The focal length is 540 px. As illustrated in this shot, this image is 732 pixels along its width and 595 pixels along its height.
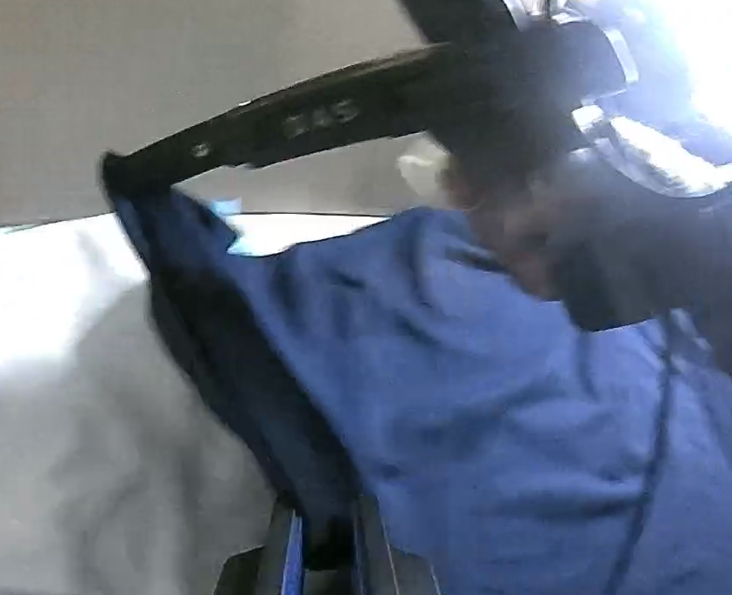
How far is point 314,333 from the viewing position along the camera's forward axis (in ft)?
1.01

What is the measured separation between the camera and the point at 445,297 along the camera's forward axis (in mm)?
361

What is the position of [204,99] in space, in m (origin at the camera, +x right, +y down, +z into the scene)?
(-0.109, -0.141, 0.344)

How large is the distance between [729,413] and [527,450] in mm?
297

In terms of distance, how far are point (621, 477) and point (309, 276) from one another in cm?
25.9

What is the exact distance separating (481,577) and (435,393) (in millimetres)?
112

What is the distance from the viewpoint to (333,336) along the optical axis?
1.030 feet

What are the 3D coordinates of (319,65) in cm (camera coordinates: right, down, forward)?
(-3.2, -17.4, 37.1)

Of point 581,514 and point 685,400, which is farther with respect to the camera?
point 685,400

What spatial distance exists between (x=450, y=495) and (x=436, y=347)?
95 millimetres

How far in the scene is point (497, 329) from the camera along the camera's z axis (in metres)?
0.37

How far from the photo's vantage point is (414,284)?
1.196ft

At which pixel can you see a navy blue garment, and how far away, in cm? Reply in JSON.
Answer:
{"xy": [511, 441], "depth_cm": 31.9}

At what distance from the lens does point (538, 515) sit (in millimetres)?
297

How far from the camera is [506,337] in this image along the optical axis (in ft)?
1.20

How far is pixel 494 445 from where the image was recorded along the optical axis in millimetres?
312

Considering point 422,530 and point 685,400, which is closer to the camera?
point 422,530
